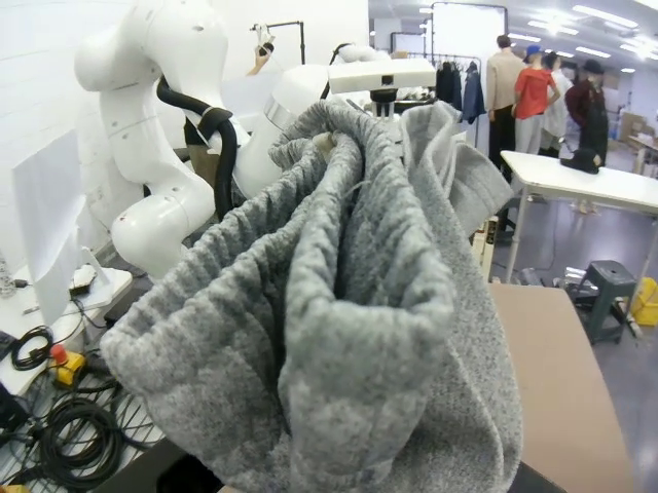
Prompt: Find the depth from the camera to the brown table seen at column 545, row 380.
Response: Close to 0.53 metres.

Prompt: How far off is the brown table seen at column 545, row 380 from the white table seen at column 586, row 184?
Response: Roughly 1.37 metres in a straight line.

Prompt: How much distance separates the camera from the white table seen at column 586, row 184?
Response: It's 1.45 metres away.

